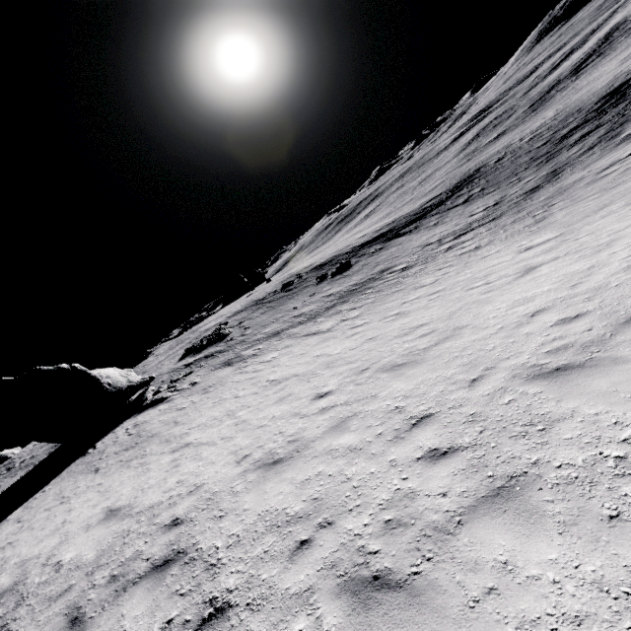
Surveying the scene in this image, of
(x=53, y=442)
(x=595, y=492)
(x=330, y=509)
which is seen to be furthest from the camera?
(x=53, y=442)

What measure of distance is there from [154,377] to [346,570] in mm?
21804

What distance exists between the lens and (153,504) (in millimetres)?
8266

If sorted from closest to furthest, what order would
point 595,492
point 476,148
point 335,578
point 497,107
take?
1. point 595,492
2. point 335,578
3. point 476,148
4. point 497,107

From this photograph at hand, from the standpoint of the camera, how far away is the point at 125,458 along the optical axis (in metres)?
13.2

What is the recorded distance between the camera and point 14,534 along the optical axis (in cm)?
1134

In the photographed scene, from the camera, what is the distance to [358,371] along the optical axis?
397 inches

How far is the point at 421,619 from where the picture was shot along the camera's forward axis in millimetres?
2910

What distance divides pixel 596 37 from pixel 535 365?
3094 inches

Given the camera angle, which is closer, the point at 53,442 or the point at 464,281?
the point at 464,281

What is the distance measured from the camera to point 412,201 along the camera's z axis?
48.7m

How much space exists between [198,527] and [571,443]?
654 centimetres

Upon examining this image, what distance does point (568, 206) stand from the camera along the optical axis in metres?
16.0

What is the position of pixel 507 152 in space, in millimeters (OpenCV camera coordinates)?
(21767, -18522, 35812)

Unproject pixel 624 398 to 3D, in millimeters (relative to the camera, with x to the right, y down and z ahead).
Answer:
(3877, 1045, 3957)

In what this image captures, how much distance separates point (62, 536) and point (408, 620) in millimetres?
10955

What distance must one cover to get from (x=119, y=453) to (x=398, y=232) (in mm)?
33062

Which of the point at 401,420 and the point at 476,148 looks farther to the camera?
the point at 476,148

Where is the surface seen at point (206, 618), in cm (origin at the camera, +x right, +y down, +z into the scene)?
(-144, 402, 418)

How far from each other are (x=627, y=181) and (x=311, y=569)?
19.7 meters

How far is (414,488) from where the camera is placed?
14.4ft

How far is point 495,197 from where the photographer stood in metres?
27.0

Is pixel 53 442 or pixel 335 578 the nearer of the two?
pixel 335 578
